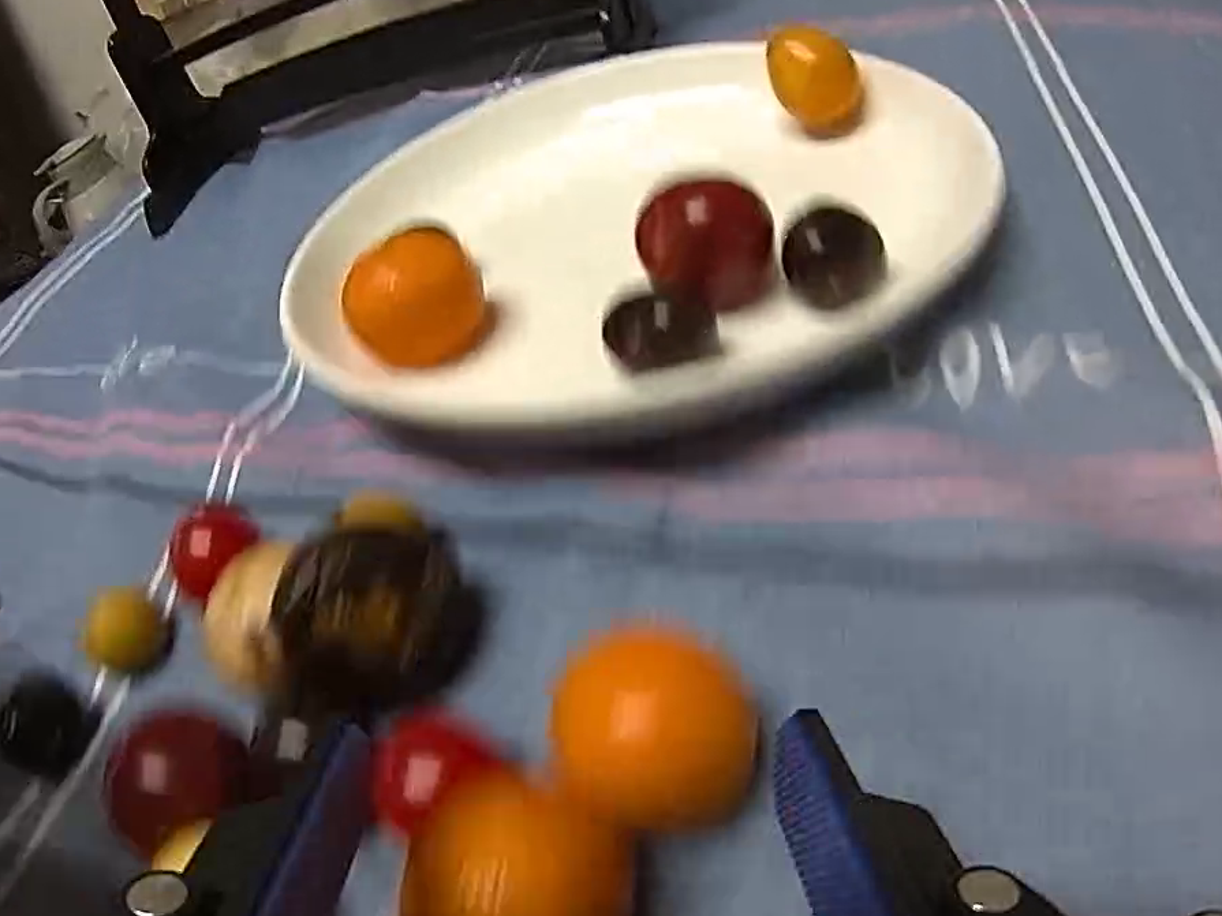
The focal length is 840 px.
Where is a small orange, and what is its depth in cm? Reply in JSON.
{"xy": [410, 299], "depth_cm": 24.9}
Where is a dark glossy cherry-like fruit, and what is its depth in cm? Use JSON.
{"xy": [706, 238], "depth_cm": 22.6}
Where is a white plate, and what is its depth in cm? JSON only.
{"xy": [538, 175], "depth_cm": 34.7}
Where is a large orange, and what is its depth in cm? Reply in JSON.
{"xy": [516, 890], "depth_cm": 11.5}
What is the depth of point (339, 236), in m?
0.317
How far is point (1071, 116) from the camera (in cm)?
26.8
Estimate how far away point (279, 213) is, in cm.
43.7
